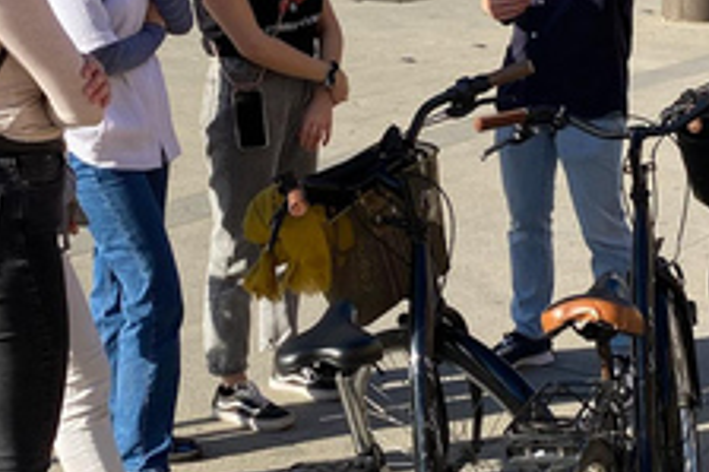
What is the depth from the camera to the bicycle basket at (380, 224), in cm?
313.5
